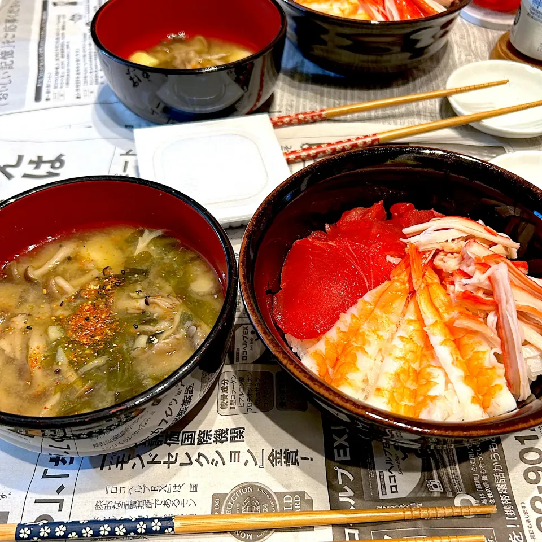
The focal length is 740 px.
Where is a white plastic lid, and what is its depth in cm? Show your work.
Position in the image: (215, 162)
Endpoints: (136, 148), (288, 175)
Apparent size = √((288 − 136)² + (175 − 148)²) = 154 px
True size ≈ 9.7 cm
Depth = focal length × true size ÷ apparent size = 740 × 9.7 ÷ 154 = 46.6 cm
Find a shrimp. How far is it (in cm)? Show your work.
Position in the image: (444, 339)
Endpoints: (410, 244), (476, 419)
Apparent size = √((476 − 410)² + (419 − 244)²) = 187 px
True size ≈ 8.9 cm
Depth = focal length × true size ÷ apparent size = 740 × 8.9 ÷ 187 = 35.2 cm
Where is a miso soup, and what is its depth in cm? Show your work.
Position in the image: (190, 53)
Endpoints: (129, 57), (252, 51)
Apparent size = √((252 − 129)² + (57 − 51)²) = 123 px
True size ≈ 9.0 cm
Depth = focal length × true size ÷ apparent size = 740 × 9.0 ÷ 123 = 54.1 cm
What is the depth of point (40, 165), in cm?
48.6
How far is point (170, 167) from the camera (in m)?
0.458
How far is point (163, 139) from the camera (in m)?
0.473
